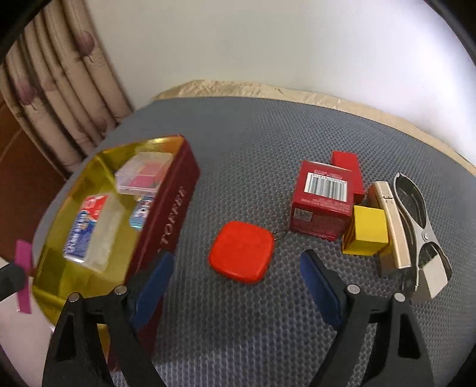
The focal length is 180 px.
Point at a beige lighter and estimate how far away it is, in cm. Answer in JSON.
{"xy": [392, 222], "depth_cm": 10.0}
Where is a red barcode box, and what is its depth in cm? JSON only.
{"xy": [322, 199], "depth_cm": 11.2}
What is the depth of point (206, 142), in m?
0.248
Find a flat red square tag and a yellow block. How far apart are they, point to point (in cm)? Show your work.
Flat red square tag: at (242, 255), depth ≈ 12.3 cm
Yellow block: at (367, 230), depth ≈ 10.4 cm
Gap in the image plane ≈ 9.0 cm
Depth gap = 12.3 − 10.4 = 1.9 cm
Distance = √(gap in the image plane² + depth gap²) = √(9.0² + 1.9²) = 9.2 cm
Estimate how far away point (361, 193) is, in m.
0.131
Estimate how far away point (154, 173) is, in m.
0.170
